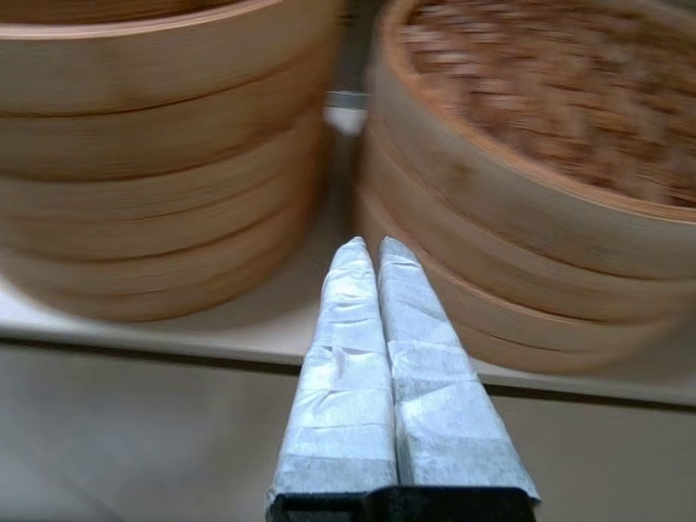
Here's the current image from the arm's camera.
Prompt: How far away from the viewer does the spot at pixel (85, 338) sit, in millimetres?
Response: The spot at pixel (85, 338) lies at roughly 296 mm from the camera.

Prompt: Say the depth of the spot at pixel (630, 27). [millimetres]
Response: The depth at the spot at pixel (630, 27) is 329 mm.

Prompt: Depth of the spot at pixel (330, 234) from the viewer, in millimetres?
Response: The range from the camera to the spot at pixel (330, 234) is 360 mm.

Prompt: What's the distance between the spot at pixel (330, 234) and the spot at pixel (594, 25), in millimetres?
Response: distance from the spot at pixel (330, 234) to the spot at pixel (594, 25) is roughly 235 mm

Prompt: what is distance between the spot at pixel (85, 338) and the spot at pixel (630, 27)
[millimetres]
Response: Measured point to point, the spot at pixel (85, 338) and the spot at pixel (630, 27) are 423 mm apart.

